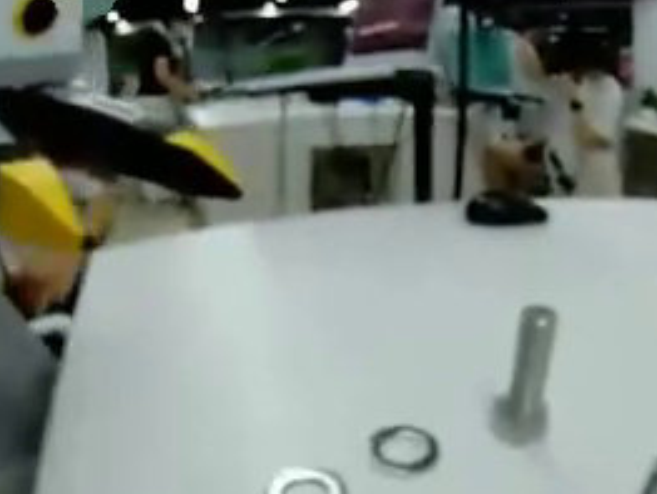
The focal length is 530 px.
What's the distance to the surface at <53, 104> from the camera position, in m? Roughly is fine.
Around 0.25 metres.
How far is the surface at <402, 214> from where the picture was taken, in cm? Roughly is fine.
Around 64 centimetres.
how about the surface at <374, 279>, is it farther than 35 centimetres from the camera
Yes.
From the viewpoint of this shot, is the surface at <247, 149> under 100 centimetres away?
No.
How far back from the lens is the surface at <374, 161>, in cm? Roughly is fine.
Around 246 centimetres.
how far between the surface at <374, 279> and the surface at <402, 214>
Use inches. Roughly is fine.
Around 8 inches.
